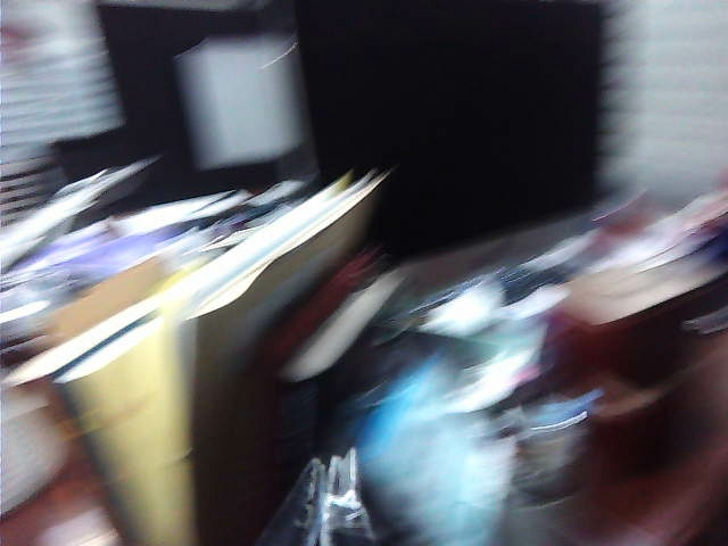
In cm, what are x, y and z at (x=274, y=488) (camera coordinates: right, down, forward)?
(-7.3, 16.5, 39.5)

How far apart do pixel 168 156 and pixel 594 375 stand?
2.900 feet

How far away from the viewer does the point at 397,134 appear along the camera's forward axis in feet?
2.44

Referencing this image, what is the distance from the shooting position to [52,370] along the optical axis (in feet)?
1.29

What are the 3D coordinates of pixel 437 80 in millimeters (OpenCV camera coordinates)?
(97, -278, 753)

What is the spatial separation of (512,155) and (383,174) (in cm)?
25.1

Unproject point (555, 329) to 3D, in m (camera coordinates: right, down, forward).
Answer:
(0.199, 0.062, 0.559)

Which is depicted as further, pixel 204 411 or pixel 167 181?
pixel 167 181

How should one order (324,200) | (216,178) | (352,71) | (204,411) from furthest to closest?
(216,178) > (352,71) > (324,200) > (204,411)

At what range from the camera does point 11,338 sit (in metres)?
0.62

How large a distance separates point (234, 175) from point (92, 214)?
0.41 meters

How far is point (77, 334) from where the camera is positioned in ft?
1.42

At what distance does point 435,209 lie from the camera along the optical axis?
0.81 meters

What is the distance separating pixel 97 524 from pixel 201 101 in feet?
2.60

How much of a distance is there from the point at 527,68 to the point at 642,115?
0.46m

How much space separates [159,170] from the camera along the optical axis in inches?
41.15

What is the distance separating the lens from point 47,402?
1.309ft

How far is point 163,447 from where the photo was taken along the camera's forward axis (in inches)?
13.36

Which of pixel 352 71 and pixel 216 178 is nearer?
pixel 352 71

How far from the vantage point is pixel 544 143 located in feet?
2.94

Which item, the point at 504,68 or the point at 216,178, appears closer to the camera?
the point at 504,68

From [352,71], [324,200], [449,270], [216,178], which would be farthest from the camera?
[216,178]

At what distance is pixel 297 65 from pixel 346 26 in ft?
0.28
